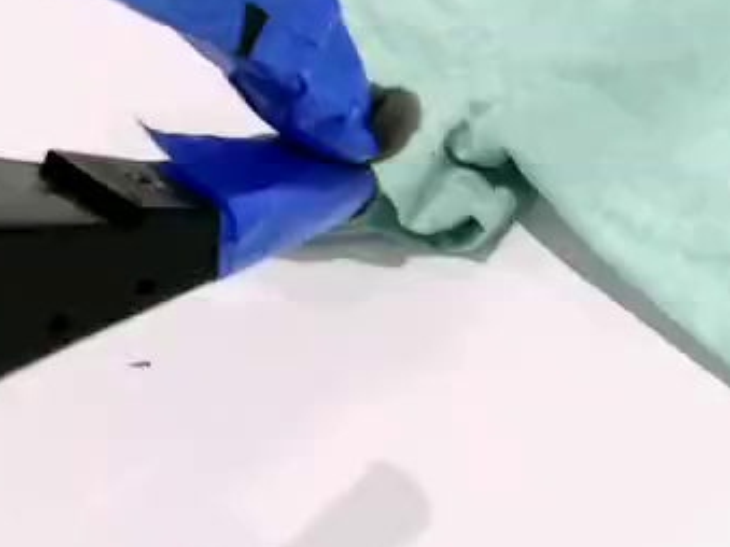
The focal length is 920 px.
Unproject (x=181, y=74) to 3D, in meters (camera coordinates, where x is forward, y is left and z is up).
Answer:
(0.270, 0.052, 0.063)

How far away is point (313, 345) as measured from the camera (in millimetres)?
193

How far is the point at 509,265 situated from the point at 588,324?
0.023 metres

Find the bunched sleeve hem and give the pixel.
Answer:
(457, 197)

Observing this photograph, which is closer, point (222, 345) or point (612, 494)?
point (612, 494)

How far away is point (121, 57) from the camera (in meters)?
0.289

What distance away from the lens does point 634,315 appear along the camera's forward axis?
6.43 inches

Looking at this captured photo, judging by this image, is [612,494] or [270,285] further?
[270,285]

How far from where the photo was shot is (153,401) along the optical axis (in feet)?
0.671

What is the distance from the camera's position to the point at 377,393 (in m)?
0.180

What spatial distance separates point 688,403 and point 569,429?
0.067ft

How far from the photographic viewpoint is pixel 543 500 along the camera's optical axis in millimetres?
154

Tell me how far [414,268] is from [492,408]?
0.040 meters

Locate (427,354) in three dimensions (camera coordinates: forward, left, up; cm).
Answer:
(17.9, -1.2, -1.7)

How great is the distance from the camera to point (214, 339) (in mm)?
206

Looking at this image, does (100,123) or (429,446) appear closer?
(429,446)

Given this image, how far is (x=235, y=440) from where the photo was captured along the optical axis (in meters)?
0.189

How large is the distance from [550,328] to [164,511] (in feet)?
0.272
